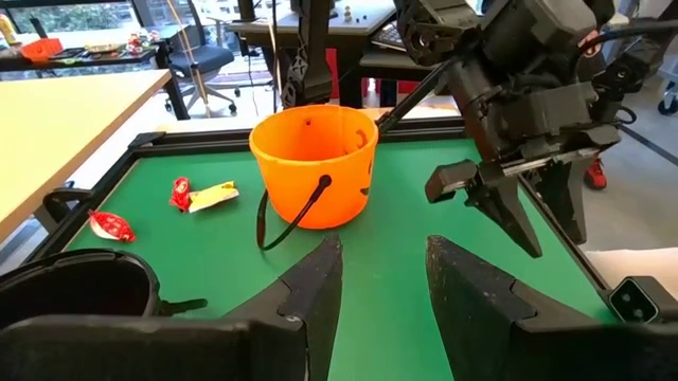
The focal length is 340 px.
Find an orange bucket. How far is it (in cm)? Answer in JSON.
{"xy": [314, 141], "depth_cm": 57.2}
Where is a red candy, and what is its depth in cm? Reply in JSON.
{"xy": [109, 225], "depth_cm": 51.3}
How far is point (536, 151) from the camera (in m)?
0.31
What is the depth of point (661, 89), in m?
2.83
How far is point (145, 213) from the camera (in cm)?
56.3
